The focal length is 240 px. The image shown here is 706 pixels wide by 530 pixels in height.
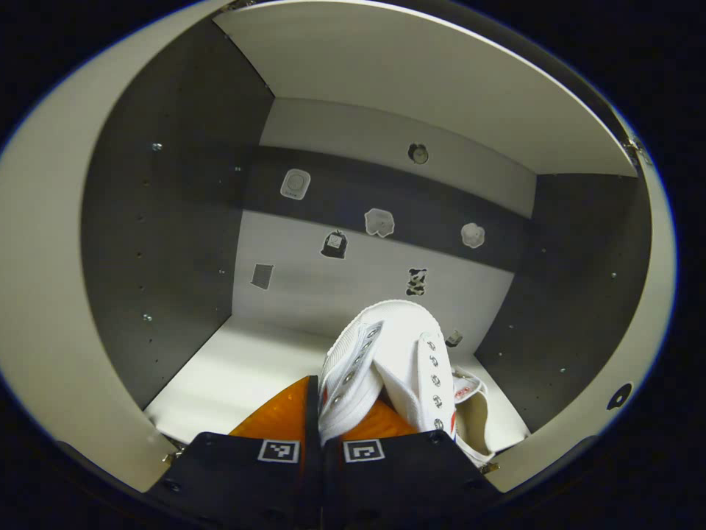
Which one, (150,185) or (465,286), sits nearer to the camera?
(150,185)

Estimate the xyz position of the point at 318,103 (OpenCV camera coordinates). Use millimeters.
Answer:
(-39, -262, 258)

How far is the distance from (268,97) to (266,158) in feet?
0.368

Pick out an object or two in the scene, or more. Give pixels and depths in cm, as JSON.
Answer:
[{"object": "white canvas shoe", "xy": [390, 361], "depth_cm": 10.9}]

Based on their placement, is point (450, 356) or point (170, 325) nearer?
point (170, 325)

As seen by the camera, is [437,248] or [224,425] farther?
[437,248]

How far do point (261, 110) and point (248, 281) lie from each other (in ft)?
0.985

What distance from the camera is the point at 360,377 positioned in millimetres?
100

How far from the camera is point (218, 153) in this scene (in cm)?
18.8

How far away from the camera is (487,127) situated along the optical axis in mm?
231

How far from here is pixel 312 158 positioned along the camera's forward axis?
29.0 cm

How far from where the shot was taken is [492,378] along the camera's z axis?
1.059ft

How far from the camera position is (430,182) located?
12.12 inches

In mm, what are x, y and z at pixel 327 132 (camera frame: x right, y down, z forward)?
(-29, -209, 276)

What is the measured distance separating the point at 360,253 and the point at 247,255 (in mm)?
174

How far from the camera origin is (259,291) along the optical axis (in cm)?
36.0

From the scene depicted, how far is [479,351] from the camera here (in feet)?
1.297

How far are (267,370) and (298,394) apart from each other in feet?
0.647
